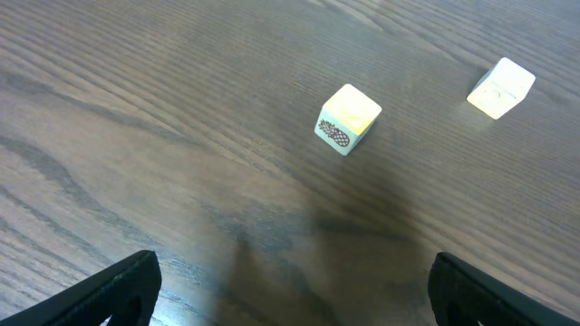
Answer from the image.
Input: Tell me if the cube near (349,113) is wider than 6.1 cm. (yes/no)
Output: No.
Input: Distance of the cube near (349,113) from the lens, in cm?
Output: 18.3 cm.
